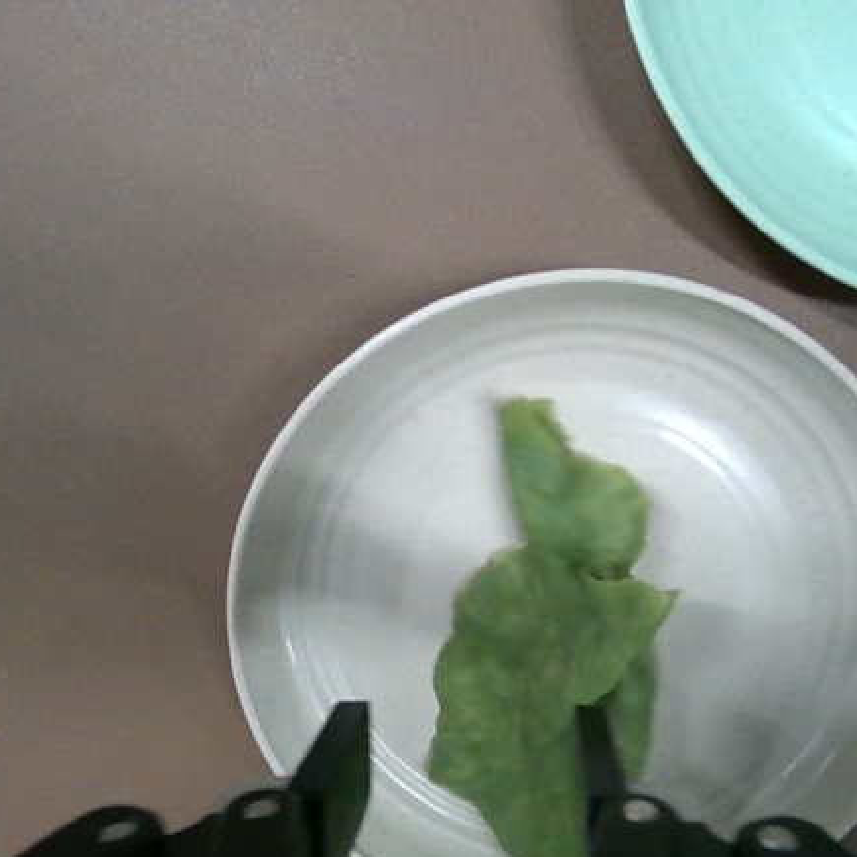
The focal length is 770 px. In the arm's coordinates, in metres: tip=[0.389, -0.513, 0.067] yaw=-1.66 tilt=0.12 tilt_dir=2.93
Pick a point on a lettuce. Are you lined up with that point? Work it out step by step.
Lettuce: at (544, 631)
Spot straight below the gripper: (483, 667)
Gap right in the picture ≈ 0.017 m
Gap up in the picture ≈ 0.012 m
Picture right, in the arm's axes = (cos(yaw), sin(yaw)) = (cos(-1.66), sin(-1.66)) = (-0.089, -0.996)
Picture up, in the arm's axes = (-sin(yaw), cos(yaw)) = (0.996, -0.089)
Move = gap right · picture right + gap up · picture up = 0.017 · (-0.089, -0.996) + 0.012 · (0.996, -0.089) = (0.010, -0.018) m
New position = tip + move = (0.389, -0.513) + (0.010, -0.018) = (0.399, -0.531) m
Length of the move = √(0.010² + (-0.018)²) = 0.021 m
Lined up (within 0.02 m)? 0.021 ≥ 0.02, so no
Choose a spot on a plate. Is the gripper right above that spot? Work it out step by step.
Plate: at (779, 532)
Spot straight below the gripper: (483, 667)
Gap right in the picture ≈ 0.085 m
Gap up in the picture ≈ 0.034 m
Picture right, in the arm's axes = (cos(yaw), sin(yaw)) = (cos(-1.66), sin(-1.66)) = (-0.089, -0.996)
Picture up, in the arm's axes = (-sin(yaw), cos(yaw)) = (0.996, -0.089)
Move = gap right · picture right + gap up · picture up = 0.085 · (-0.089, -0.996) + 0.034 · (0.996, -0.089) = (0.026, -0.088) m
New position = tip + move = (0.389, -0.513) + (0.026, -0.088) = (0.415, -0.601) m
Length of the move = √(0.026² + (-0.088)²) = 0.092 m
Lined up (within 0.02 m)? 0.092 ≥ 0.02, so no
